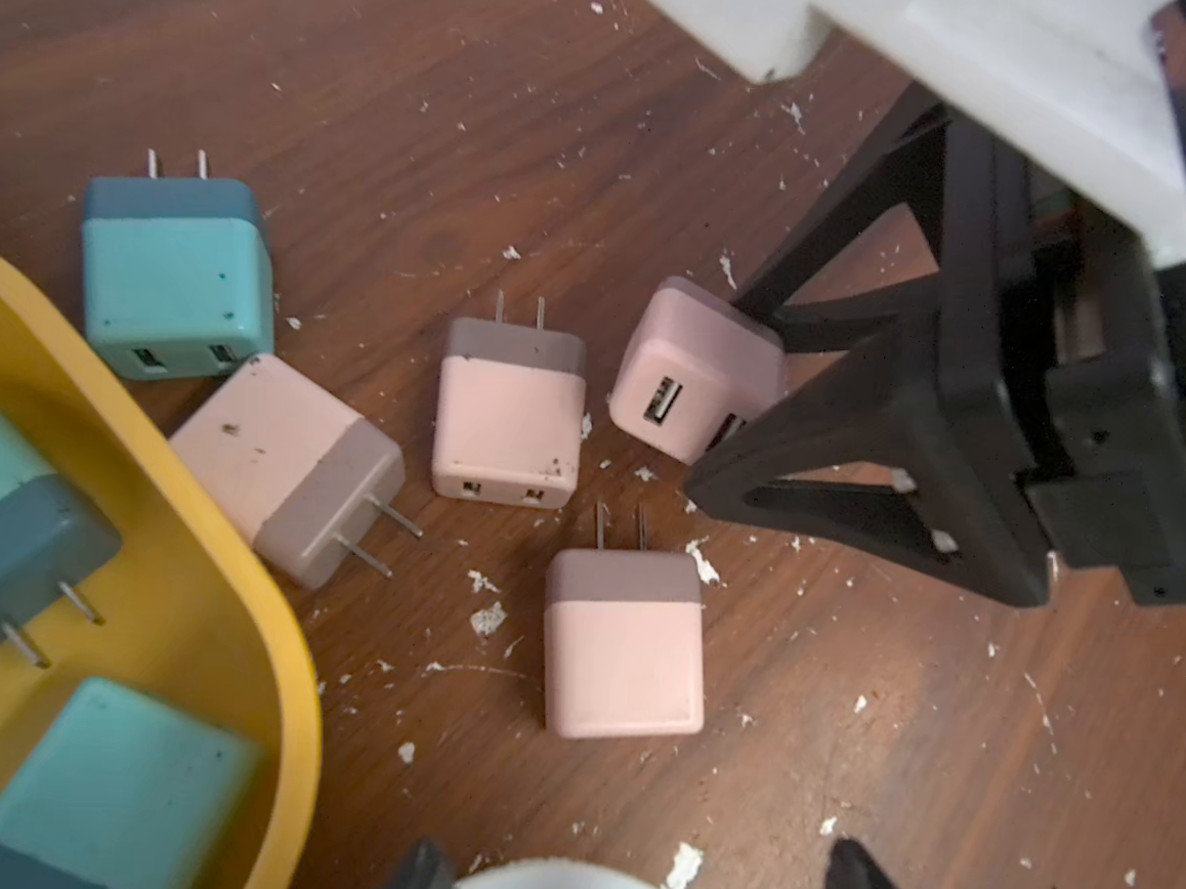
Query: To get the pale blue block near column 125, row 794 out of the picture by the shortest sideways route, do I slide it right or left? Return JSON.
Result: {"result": "left"}
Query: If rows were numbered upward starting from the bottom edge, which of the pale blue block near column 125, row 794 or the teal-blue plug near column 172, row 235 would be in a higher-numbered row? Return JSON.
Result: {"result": "the teal-blue plug"}
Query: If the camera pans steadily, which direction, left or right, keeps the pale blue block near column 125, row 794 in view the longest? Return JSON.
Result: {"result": "left"}
